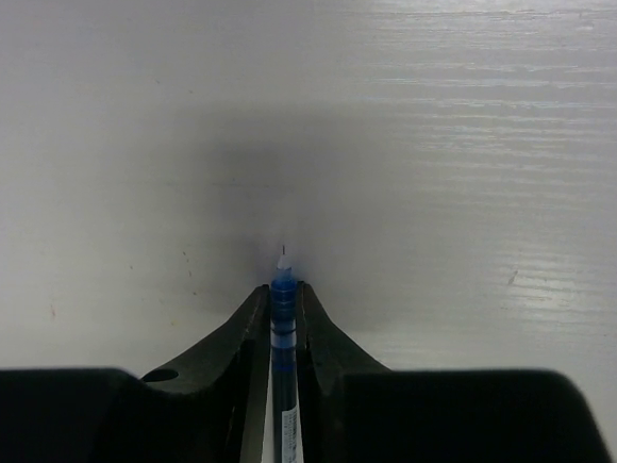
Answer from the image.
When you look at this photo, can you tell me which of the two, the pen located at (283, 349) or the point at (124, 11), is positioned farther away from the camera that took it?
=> The pen located at (283, 349) is the farther one.
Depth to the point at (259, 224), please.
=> Looks like 145 mm.
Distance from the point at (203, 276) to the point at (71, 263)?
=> roughly 54 mm
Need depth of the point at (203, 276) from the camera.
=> That's 155 mm.
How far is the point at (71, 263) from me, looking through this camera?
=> It's roughly 161 mm from the lens.
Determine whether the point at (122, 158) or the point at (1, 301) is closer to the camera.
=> I'd say the point at (122, 158).
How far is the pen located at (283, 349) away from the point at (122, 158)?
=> It's about 88 mm.
